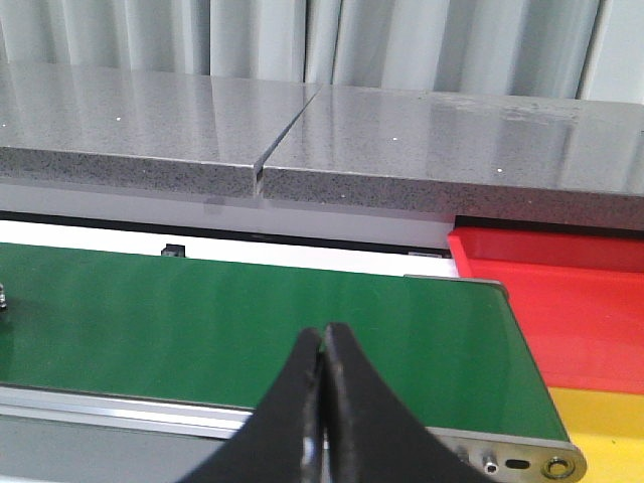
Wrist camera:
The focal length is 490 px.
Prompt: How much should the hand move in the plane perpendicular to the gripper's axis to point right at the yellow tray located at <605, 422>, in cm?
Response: 18.9 centimetres right / 16.9 centimetres down

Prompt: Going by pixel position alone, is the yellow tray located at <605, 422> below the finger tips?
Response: yes

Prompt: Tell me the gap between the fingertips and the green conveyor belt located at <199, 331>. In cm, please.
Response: around 21.4 centimetres

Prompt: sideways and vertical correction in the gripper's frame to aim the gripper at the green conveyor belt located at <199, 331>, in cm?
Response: 7.9 centimetres left / 9.9 centimetres down

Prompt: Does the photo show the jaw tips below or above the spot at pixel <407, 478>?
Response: above

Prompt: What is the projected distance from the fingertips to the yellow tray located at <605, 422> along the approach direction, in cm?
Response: around 17.4 centimetres

